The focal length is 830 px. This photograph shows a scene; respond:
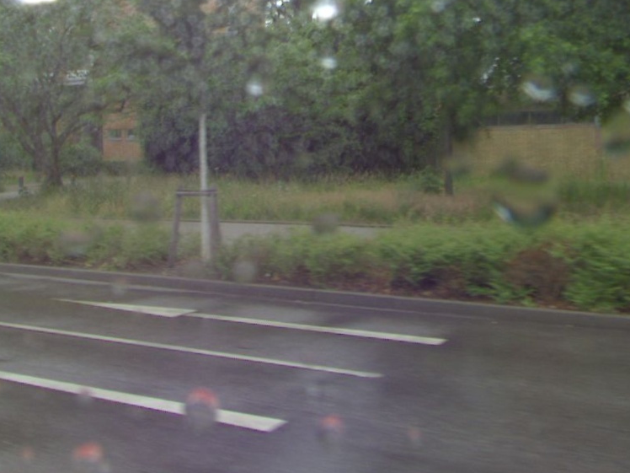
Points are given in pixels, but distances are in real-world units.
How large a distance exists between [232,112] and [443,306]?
19.5 meters

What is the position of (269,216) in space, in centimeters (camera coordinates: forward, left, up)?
(1830, 102, 43)

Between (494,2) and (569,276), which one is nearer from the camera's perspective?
(569,276)

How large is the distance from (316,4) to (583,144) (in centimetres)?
2442

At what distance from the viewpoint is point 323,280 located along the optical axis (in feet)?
34.4

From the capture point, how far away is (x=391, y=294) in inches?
389

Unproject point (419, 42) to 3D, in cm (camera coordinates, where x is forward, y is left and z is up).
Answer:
(1569, -195, 353)

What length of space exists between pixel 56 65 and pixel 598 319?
2315 cm

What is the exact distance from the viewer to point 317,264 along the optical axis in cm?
1059

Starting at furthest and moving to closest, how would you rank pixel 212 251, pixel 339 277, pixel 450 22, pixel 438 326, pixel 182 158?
pixel 182 158
pixel 450 22
pixel 212 251
pixel 339 277
pixel 438 326

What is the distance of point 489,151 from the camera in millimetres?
29250

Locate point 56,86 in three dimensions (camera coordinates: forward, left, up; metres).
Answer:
(25.18, 8.15, 4.53)

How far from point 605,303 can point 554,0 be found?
992cm

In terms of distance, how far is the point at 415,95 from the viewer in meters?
18.2

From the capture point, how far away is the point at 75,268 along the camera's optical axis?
1218 centimetres

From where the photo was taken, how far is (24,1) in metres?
24.0

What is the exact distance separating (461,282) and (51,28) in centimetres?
2061

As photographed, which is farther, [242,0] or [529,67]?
[529,67]

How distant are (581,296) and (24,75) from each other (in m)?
21.8

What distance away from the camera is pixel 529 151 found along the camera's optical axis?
28.8 meters

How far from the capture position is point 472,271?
9580 millimetres

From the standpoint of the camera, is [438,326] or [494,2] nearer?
[438,326]

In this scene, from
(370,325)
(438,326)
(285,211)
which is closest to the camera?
(438,326)
